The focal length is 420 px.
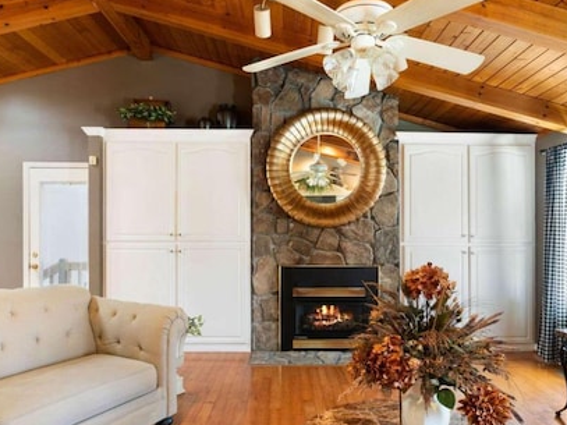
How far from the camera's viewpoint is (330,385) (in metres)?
3.47

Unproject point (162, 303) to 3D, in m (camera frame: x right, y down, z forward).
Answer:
(-1.24, 0.95, 4.44)

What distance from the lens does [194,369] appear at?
392 cm

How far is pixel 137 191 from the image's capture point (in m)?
4.55

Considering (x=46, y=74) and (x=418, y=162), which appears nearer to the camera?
(x=418, y=162)

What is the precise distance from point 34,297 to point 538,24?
3524mm

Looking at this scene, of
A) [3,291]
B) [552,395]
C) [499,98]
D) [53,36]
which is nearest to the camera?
[3,291]

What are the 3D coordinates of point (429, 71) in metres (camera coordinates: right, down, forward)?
(1.35, -1.28, 3.90)

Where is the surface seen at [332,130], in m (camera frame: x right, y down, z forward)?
(0.51, -0.82, 4.35)

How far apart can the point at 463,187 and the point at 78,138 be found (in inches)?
177

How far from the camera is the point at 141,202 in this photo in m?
4.54

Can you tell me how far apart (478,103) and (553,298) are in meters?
2.05

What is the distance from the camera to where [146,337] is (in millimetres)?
2691

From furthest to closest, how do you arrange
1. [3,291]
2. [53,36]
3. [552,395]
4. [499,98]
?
[53,36], [499,98], [552,395], [3,291]

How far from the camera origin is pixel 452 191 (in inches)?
175

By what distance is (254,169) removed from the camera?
449 cm

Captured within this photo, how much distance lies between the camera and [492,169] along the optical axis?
445cm

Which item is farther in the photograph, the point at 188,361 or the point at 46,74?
the point at 46,74

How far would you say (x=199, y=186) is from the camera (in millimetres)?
4516

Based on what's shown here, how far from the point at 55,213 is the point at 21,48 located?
1830 millimetres

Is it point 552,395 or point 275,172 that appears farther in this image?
point 275,172

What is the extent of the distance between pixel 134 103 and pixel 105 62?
0.86 m

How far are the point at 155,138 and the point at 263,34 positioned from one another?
2166 mm
